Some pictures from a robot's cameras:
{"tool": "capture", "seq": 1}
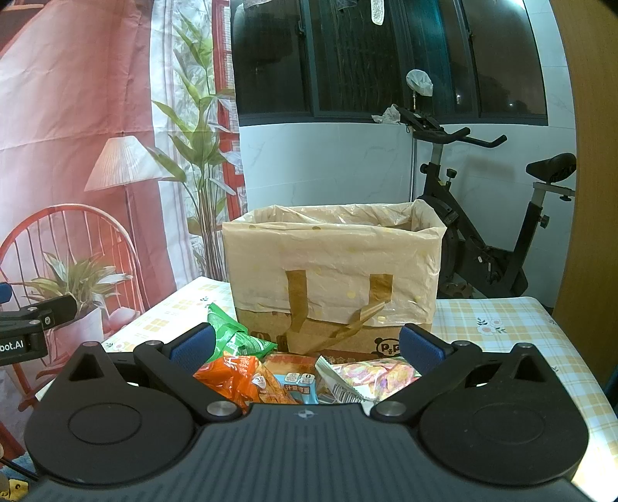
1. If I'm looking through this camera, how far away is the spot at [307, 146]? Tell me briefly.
About 54 inches from the camera.
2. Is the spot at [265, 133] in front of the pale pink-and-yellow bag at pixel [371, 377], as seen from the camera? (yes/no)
No
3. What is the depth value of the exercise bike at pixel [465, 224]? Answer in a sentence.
It's 47 inches away.
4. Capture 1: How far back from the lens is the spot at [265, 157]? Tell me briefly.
About 51 inches from the camera.
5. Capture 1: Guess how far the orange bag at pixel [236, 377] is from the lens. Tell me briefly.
Approximately 10 inches.
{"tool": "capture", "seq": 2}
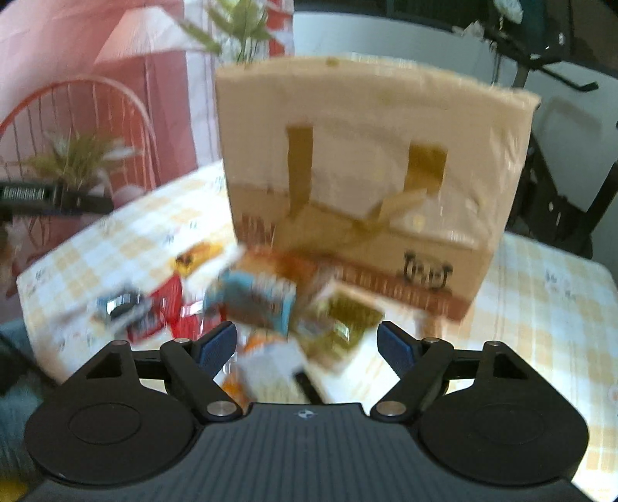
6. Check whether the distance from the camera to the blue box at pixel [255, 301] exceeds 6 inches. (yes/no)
Yes
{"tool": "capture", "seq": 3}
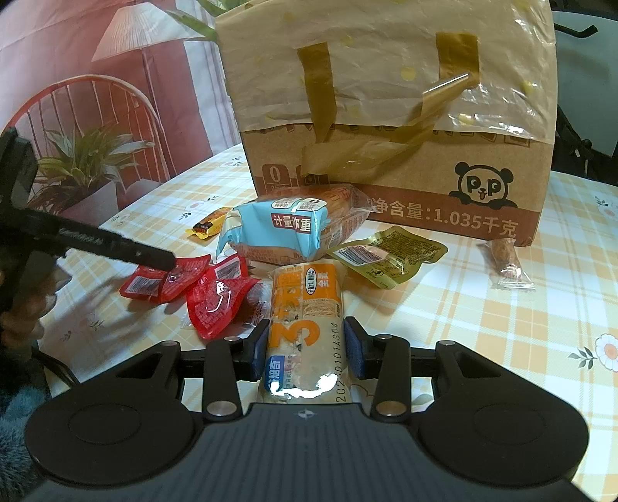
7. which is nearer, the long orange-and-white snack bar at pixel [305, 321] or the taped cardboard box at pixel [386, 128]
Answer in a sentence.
I'd say the long orange-and-white snack bar.
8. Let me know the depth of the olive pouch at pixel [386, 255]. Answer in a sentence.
It's about 8 inches away.
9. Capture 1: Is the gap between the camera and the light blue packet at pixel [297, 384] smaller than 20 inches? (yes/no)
Yes
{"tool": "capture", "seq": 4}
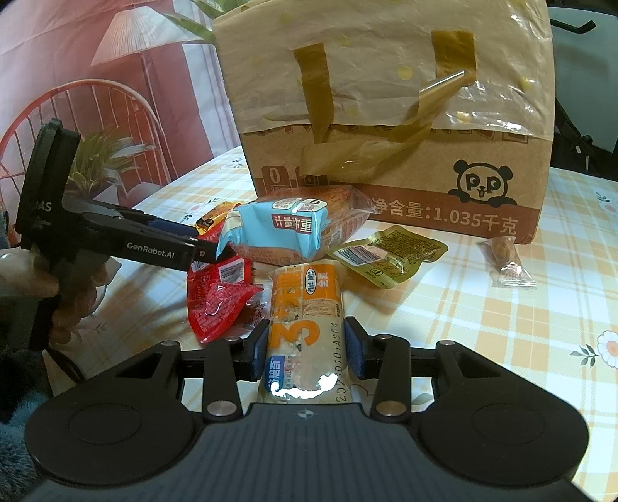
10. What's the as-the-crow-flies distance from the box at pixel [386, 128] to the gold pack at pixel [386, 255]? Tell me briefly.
Close to 4 inches.
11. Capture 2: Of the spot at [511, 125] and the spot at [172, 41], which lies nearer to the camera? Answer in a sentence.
The spot at [511, 125] is closest.
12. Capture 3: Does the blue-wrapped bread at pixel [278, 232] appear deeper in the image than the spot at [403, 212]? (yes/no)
No
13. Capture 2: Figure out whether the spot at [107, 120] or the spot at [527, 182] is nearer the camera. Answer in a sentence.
The spot at [107, 120] is in front.
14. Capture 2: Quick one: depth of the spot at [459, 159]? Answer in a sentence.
The spot at [459, 159] sits about 7 inches away.
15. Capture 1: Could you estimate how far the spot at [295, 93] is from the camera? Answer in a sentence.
It's roughly 57 inches from the lens.
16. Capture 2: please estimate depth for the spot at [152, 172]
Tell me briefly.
About 23 inches from the camera.
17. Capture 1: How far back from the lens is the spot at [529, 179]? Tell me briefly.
40 inches or so.
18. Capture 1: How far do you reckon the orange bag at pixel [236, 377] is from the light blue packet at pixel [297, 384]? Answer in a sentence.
That's roughly 4 inches.
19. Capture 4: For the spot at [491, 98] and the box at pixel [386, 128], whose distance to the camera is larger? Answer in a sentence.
My answer is the box at pixel [386, 128].
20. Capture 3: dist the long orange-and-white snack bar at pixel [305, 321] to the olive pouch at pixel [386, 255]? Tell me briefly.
Roughly 3 inches in a straight line.
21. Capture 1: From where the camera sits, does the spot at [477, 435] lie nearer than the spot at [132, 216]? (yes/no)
Yes
